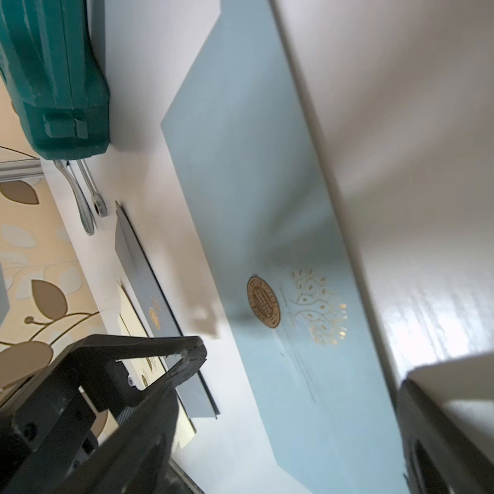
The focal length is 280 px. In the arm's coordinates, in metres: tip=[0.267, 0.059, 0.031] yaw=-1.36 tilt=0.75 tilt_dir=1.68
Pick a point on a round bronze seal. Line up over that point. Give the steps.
Round bronze seal: at (262, 299)
Going straight down, the gripper lands at: (337, 348)
Error right in the picture ~ -0.046 m
Error up in the picture ~ 0.002 m
Picture right, in the arm's axes = (cos(yaw), sin(yaw)) = (cos(-1.36), sin(-1.36)) = (0.209, -0.978)
Picture up, in the arm's axes = (-sin(yaw), cos(yaw)) = (0.978, 0.209)
Move = error right * picture right + error up * picture up = -0.046 * (0.209, -0.978) + 0.002 * (0.978, 0.209) = (-0.008, 0.045) m
New position = tip + move = (0.267, 0.059) + (-0.008, 0.045) = (0.259, 0.104) m
Length of the move = sqrt((-0.008)**2 + 0.045**2) = 0.046 m
Lined up before moving (within 0.02 m)? 0.046 >= 0.02, so no
